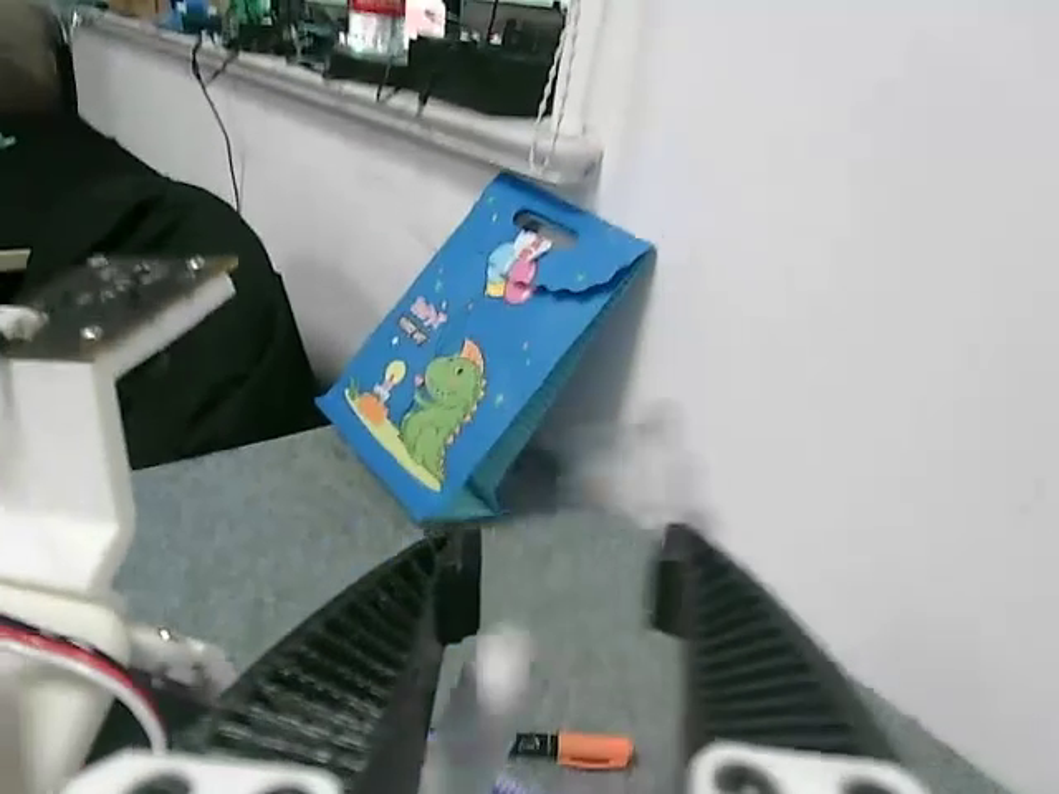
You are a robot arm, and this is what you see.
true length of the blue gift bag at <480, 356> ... 28 cm
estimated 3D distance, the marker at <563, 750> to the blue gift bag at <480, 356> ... 30 cm
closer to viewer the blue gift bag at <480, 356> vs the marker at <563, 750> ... the marker
